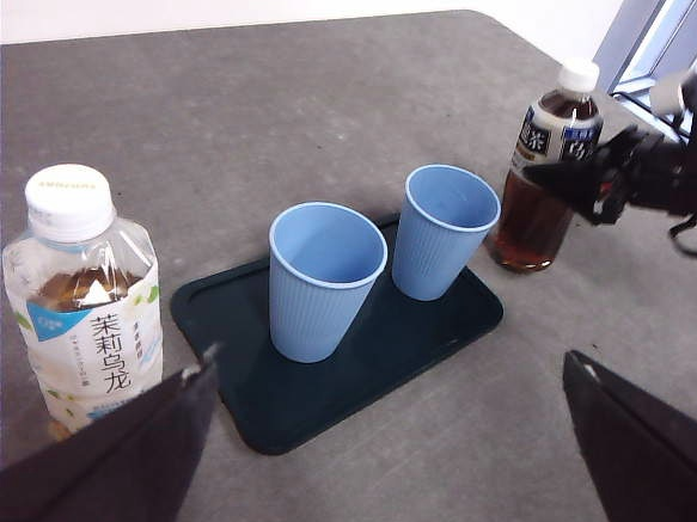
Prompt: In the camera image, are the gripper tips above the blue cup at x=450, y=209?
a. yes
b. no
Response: b. no

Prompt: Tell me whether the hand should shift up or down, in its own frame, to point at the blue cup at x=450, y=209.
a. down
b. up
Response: a. down

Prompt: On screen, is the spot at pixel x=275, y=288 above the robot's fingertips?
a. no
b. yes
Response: b. yes

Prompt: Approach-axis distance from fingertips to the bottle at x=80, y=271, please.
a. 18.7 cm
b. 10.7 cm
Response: b. 10.7 cm

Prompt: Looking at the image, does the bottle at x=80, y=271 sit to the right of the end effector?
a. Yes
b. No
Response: b. No

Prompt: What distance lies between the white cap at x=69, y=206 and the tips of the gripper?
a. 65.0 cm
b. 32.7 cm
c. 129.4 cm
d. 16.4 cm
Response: d. 16.4 cm

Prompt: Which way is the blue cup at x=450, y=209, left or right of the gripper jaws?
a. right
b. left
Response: a. right

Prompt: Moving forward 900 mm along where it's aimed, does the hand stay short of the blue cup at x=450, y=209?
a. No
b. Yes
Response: a. No

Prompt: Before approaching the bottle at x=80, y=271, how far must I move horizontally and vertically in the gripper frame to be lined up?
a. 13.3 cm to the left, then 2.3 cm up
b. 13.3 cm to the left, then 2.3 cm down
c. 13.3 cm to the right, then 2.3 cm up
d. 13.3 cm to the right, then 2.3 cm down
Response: b. 13.3 cm to the left, then 2.3 cm down

